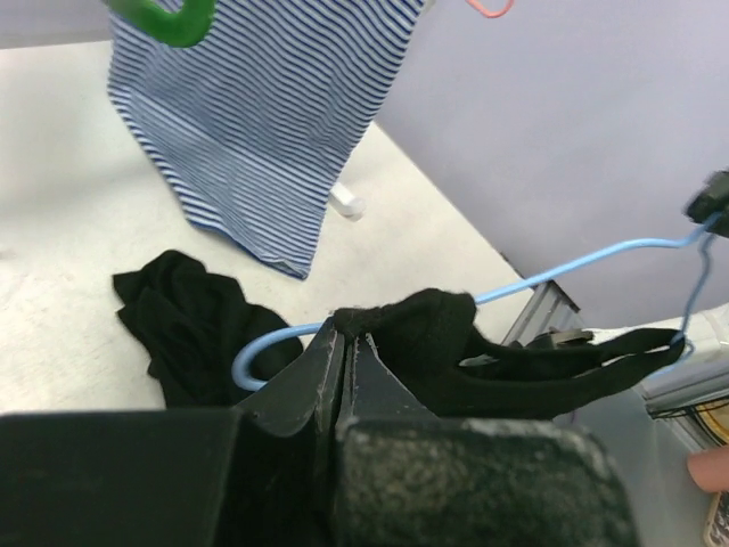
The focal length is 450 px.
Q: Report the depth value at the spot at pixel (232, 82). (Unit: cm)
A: 54.2 cm
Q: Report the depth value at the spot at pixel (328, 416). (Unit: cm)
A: 7.7 cm
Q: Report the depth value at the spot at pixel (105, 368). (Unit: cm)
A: 41.0 cm
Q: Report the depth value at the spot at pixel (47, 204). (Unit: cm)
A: 46.1 cm
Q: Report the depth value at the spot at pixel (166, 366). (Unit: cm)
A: 40.1 cm
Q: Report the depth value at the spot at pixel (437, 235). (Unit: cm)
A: 75.8 cm
